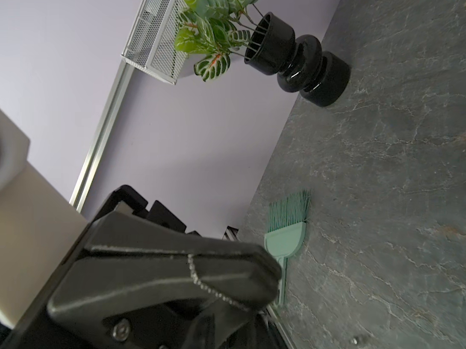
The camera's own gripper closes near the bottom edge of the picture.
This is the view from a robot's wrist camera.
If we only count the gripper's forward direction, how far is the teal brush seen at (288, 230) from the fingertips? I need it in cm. 36 centimeters
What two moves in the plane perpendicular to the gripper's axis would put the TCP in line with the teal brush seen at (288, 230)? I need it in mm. 109 millimeters right, then 241 millimeters down
